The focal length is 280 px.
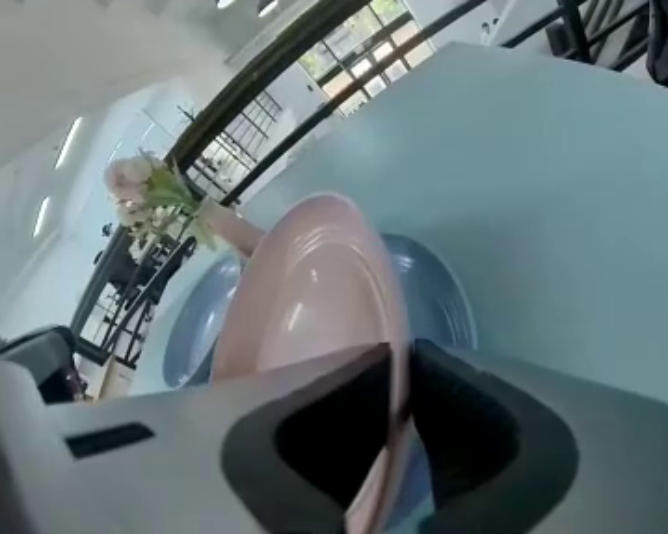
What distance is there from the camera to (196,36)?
466.9 centimetres

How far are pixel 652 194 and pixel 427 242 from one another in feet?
0.65

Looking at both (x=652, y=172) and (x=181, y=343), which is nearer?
(x=652, y=172)

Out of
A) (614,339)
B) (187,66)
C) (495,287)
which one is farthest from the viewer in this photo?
(187,66)

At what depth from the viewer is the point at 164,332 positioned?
0.74m

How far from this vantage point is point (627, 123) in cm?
13.8

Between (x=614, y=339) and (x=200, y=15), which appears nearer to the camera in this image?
(x=614, y=339)

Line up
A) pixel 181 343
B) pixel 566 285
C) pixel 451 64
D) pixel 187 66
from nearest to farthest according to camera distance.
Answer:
1. pixel 566 285
2. pixel 451 64
3. pixel 181 343
4. pixel 187 66

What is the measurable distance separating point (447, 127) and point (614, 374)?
34.8 centimetres

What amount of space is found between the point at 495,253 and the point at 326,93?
26.874 feet

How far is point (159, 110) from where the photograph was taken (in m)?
4.31

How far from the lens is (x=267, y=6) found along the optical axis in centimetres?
437.8

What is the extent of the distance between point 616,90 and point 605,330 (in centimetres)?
25.6

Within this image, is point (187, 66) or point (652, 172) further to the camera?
point (187, 66)

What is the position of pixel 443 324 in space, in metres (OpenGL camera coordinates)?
(0.082, -0.047, -0.206)

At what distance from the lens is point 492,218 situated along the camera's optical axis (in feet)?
0.71

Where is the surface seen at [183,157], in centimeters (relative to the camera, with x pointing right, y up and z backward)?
(-47.1, 30.9, -79.4)

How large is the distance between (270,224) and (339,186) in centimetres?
18.8

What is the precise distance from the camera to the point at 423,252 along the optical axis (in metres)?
0.22

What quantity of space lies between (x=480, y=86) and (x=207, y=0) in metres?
6.86

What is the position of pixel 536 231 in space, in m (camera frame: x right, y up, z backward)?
(0.156, 0.022, -0.179)

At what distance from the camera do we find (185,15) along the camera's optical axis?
4143mm

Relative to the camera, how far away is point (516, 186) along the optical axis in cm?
21.0
